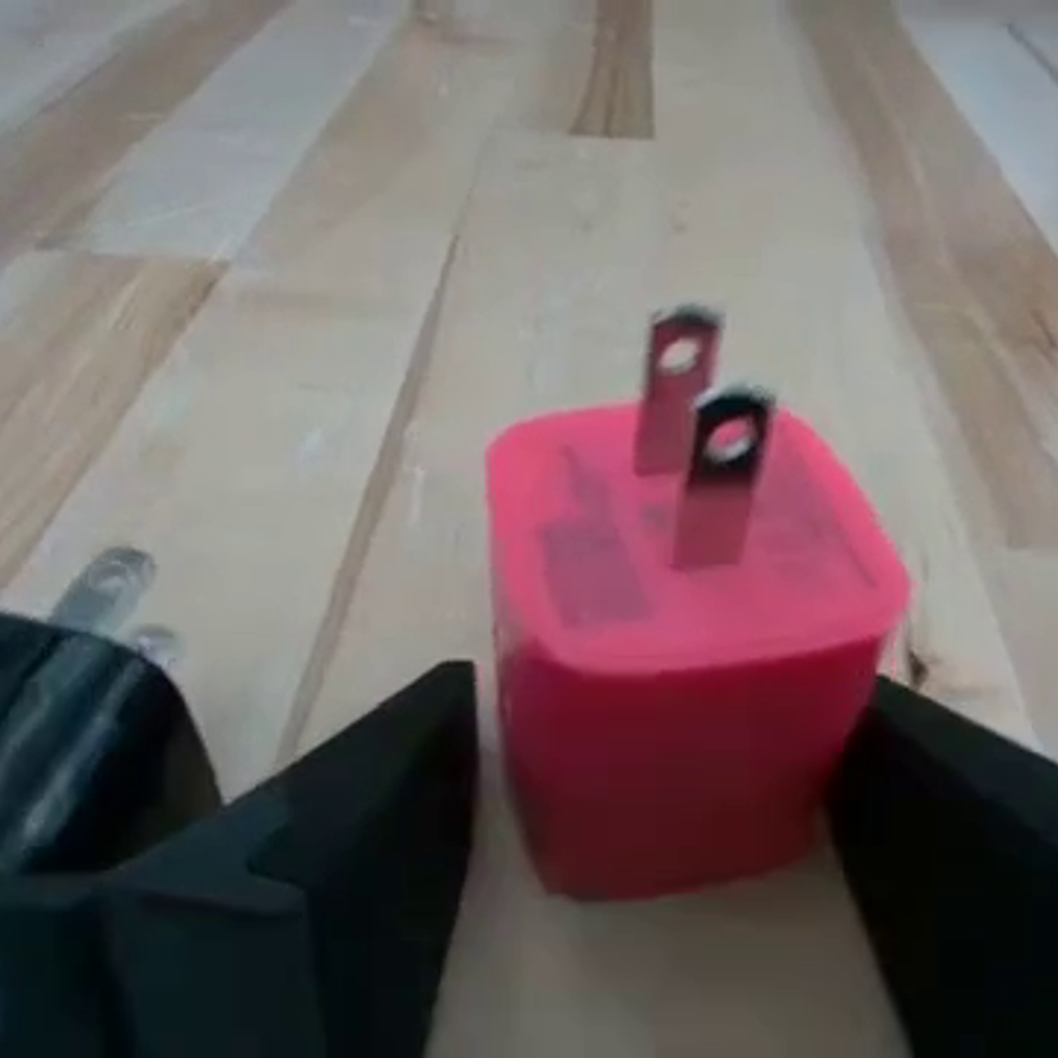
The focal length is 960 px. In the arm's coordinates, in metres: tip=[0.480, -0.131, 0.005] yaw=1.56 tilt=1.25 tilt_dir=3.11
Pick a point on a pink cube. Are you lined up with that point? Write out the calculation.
Pink cube: at (686, 648)
Going straight down, the gripper lands at: (655, 704)
Error right in the picture ≈ -0.002 m
Error up in the picture ≈ -0.021 m, ignoring height (the point only appears above the landing spot because of the viewpoint)
Picture right, in the arm's axes = (cos(yaw), sin(yaw)) = (cos(1.56), sin(1.56)) = (0.011, 1.000)
Picture up, in the arm's axes = (-sin(yaw), cos(yaw)) = (-1.000, 0.011)
Move = error right × picture right + error up × picture up = -0.002 × (0.011, 1.000) + (-0.021) × (-1.000, 0.011) = (0.021, -0.002) m
Goal = tip + move = (0.480, -0.131) + (0.021, -0.002) = (0.501, -0.133) m
Distance to move = √(0.021² + (-0.002)²) = 0.021 m
Lined up (within 0.02 m)? 0.021 ≥ 0.02, so no
